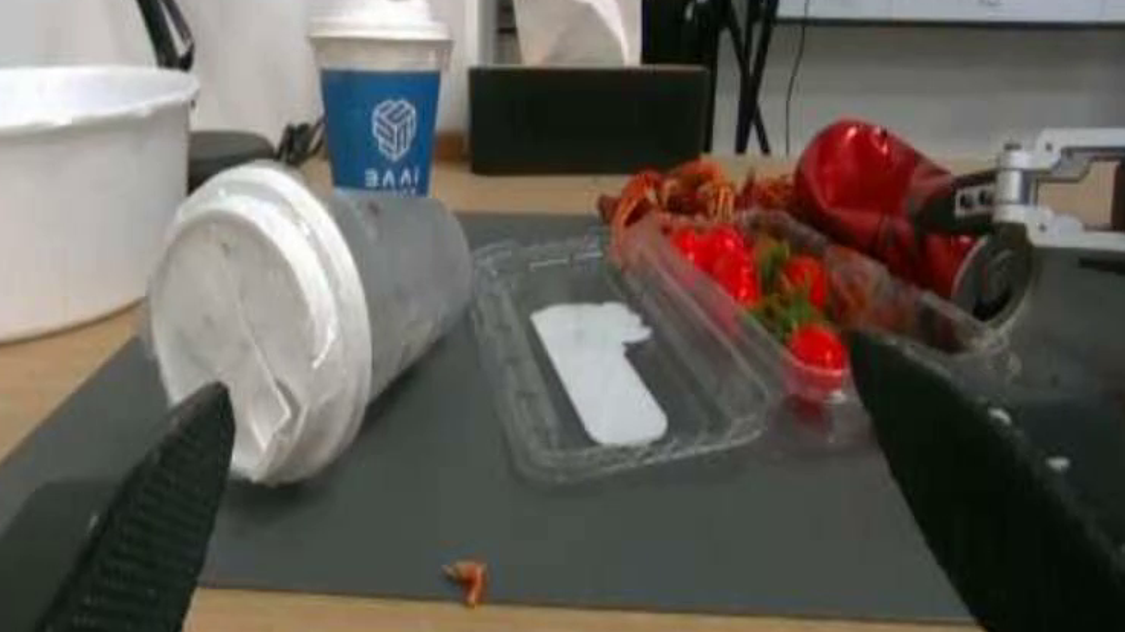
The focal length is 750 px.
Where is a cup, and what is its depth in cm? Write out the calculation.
Pixel: (380, 51)
Edges: (322, 88), (437, 98)
Span in the image = √((437 − 322)² + (98 − 88)²) = 115 px
True span ≈ 6.9 cm
Depth = focal length × true span ÷ span in the image = 750 × 6.9 ÷ 115 = 45.0 cm
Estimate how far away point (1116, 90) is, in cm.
257.9
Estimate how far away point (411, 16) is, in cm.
43.7
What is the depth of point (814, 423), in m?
0.30
